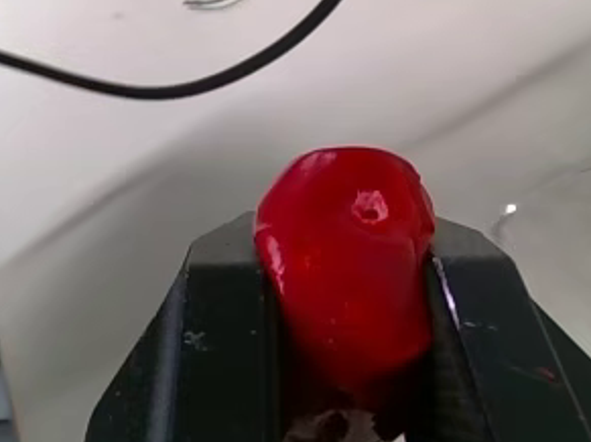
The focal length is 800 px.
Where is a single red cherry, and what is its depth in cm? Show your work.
Position in the image: (346, 256)
Endpoints: (281, 307), (427, 307)
Span in pixels = 427 - 281 = 146 px
Real span ≈ 1.3 cm
Depth = focal length × real span / span in pixels = 800 × 1.3 / 146 = 7.1 cm
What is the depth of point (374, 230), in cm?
7.6
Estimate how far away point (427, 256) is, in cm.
7.6
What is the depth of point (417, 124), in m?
0.30
